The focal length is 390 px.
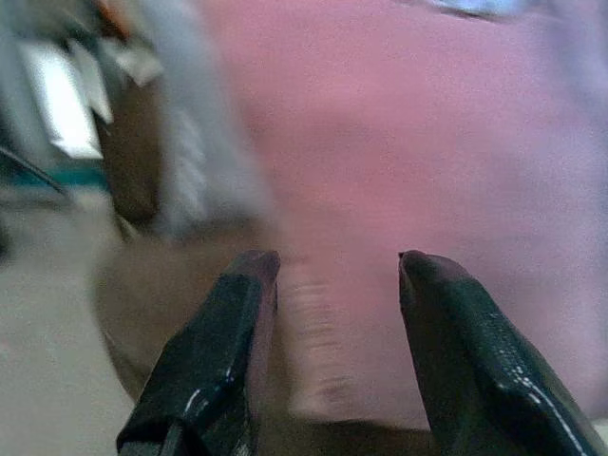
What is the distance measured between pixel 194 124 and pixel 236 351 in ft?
1.904

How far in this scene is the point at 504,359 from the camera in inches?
2.31

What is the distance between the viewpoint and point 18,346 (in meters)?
0.905

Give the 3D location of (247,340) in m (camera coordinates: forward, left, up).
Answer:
(0.062, 0.010, -0.018)

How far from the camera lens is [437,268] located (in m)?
0.084

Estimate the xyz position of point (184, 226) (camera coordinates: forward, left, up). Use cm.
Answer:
(58.9, 18.9, 0.4)

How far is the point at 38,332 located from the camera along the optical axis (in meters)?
0.934

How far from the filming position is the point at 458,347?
0.065 meters

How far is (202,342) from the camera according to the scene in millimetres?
62

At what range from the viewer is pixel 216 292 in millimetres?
74

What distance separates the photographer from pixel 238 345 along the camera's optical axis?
0.060m

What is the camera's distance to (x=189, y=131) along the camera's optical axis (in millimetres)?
589

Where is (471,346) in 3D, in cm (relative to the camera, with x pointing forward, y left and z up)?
(6.2, -2.6, -1.9)
